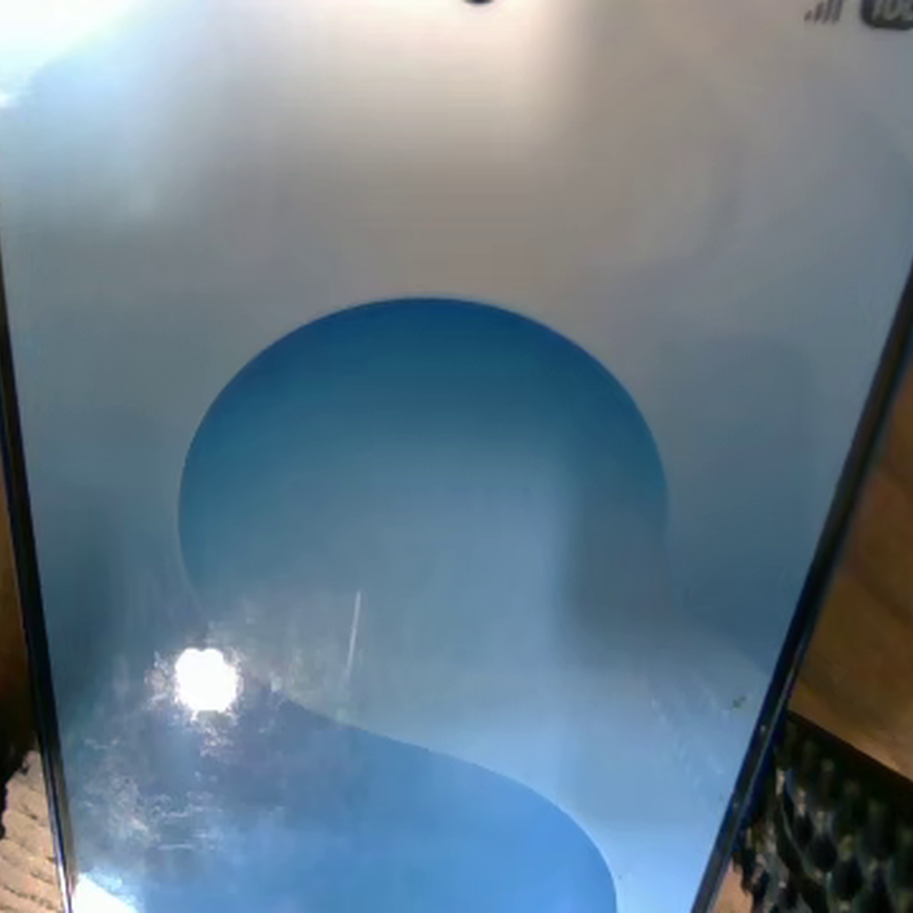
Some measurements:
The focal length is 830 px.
Question: How far are the pincers' tips from the phone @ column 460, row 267?
A. 0.008 metres B. 0.030 metres C. 0.057 metres D. 0.016 metres
Answer: C.

